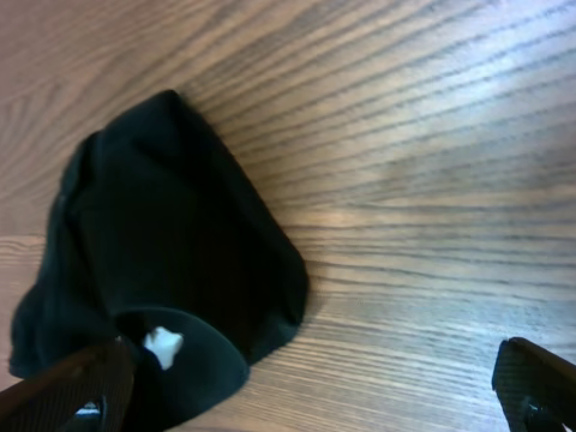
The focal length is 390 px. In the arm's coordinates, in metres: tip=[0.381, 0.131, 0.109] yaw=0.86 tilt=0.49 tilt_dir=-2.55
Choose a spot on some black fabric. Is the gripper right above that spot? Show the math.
Black fabric: pixel (171, 253)
Spot straight below the gripper: (421, 223)
Offset right in the image ≈ -0.113 m
Offset up in the image ≈ -0.018 m
Image right, in the arm's axes = (cos(yaw), sin(yaw)) = (cos(0.86), sin(0.86)) = (0.652, 0.758)
Image up, in the arm's axes = (-sin(yaw), cos(yaw)) = (-0.758, 0.652)
Move = offset right · image right + offset up · image up = -0.113 · (0.652, 0.758) + (-0.018) · (-0.758, 0.652) = (-0.060, -0.097) m
Goal = tip + move = (0.381, 0.131) + (-0.060, -0.097) = (0.321, 0.034) m
Distance to move = √((-0.060)² + (-0.097)²) = 0.114 m
Lined up (within 0.02 m)? 0.114 ≥ 0.02, so no
